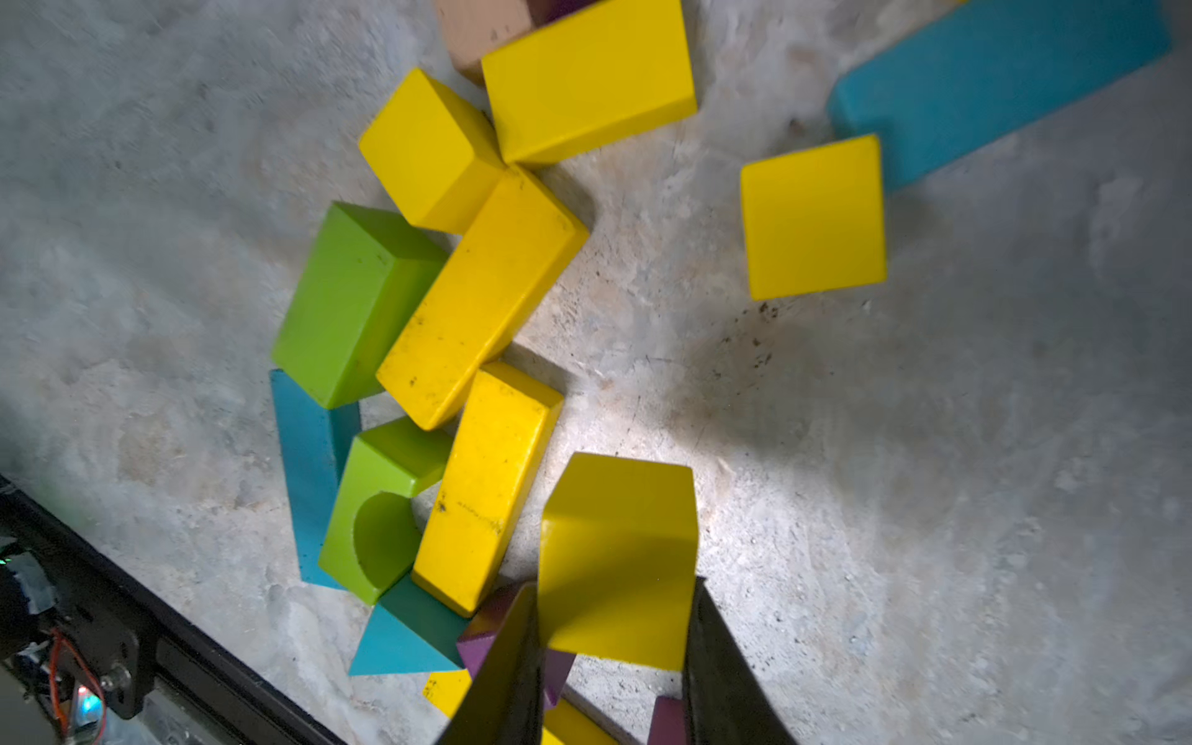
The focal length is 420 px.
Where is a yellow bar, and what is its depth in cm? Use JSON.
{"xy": [511, 415], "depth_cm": 14.5}
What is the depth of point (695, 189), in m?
0.134
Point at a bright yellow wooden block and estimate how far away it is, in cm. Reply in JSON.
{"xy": [813, 210], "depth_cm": 10.2}
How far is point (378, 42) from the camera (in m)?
0.153
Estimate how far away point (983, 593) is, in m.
0.132
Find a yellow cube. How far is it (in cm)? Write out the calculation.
Pixel: (428, 143)
Opposite edges: (397, 205), (471, 106)
Span in the image = sqrt((471 - 397)^2 + (205 - 106)^2) = 124 px
Physical span ≈ 3.7 cm
Distance = focal length * physical span / span in the image = 420 * 3.7 / 124 = 12.5 cm
